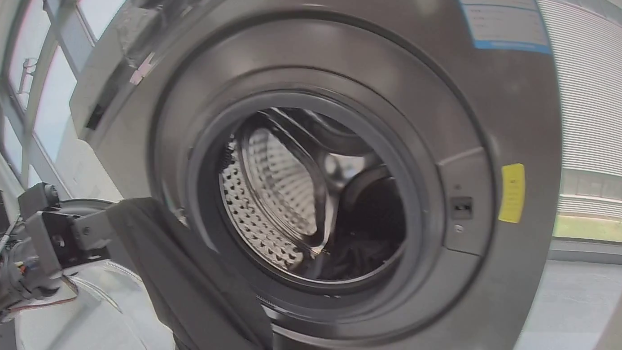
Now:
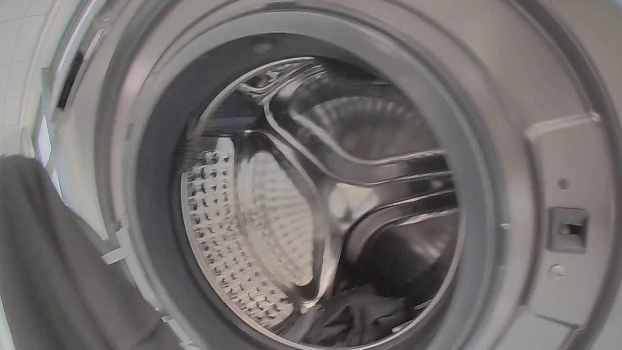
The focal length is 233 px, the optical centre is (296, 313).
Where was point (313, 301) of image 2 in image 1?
[320, 246]
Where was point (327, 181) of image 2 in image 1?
[321, 151]
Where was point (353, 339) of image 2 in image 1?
[356, 272]
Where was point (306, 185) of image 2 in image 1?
[305, 157]
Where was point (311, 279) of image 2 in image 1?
[316, 230]
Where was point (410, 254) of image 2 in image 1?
[393, 203]
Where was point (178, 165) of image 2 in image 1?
[218, 169]
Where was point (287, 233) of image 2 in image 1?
[293, 197]
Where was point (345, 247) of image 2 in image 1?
[341, 203]
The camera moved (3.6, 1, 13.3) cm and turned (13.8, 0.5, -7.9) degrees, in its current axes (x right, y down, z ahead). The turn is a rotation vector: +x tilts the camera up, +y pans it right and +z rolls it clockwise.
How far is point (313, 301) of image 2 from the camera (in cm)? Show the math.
Match in image 1: (320, 246)
Lens distortion: small
Without the rotation = (320, 246) rotated by (-13.8, -0.5, 7.9) degrees = (322, 307)
Shift in x = 322 - 313 = 9 px, too small to triangulate
Depth by eye: about 53.4 cm
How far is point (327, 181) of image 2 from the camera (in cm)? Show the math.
Match in image 1: (321, 151)
Lens distortion: too large to triangulate
Depth by eye: about 36.5 cm
